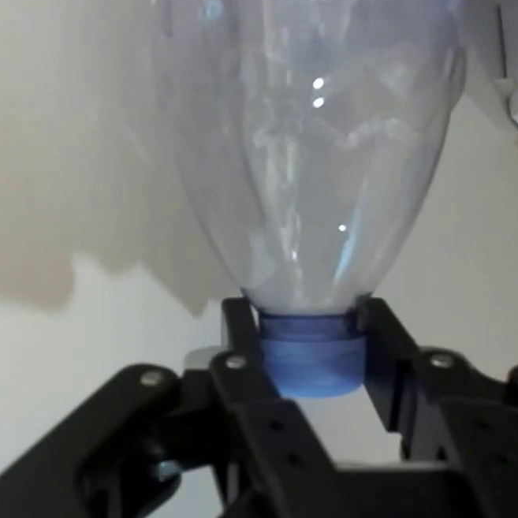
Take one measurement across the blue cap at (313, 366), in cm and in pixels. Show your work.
Actual size ≈ 2.2 cm
Endpoints: (313, 315), (313, 396)
Apparent size = 396 - 315 = 81 px
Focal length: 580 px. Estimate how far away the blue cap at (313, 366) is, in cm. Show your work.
Depth = focal length × actual size / apparent size = 580 × 2.2 / 81 = 15.8 cm
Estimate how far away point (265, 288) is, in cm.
16.2
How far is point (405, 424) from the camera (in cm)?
13.3
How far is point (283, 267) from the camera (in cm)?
16.0
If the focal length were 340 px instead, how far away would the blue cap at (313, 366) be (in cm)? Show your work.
Depth = focal length × actual size / apparent size = 340 × 2.2 / 81 = 9.2 cm
